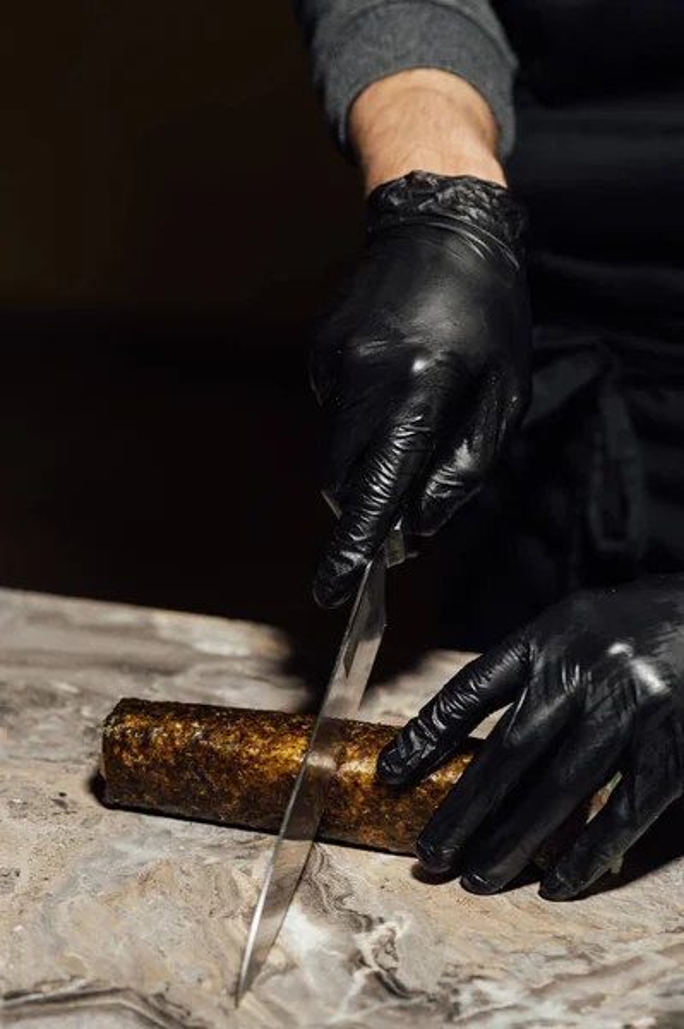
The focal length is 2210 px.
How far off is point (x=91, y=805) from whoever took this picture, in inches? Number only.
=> 35.8
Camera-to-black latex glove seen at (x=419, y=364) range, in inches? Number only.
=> 35.8
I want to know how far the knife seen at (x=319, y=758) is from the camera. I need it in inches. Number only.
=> 33.6
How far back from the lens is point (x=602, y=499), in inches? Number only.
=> 41.8
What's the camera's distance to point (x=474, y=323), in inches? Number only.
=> 36.3
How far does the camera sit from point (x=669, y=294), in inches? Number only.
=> 40.3
